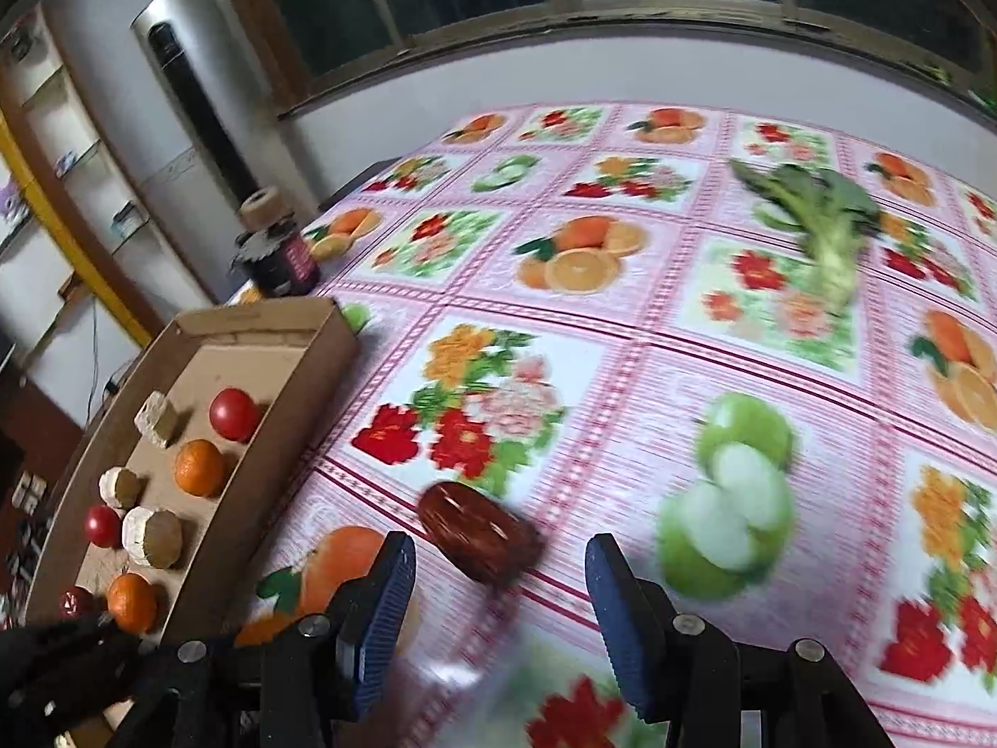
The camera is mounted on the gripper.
Which way could the wrinkled dark red date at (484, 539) slide in the image and risk hitting the orange at (199, 466), right or left?
left
A crop window starts centred on the image; to bring it closer to the orange at (199, 466), should it slide left or right?
left
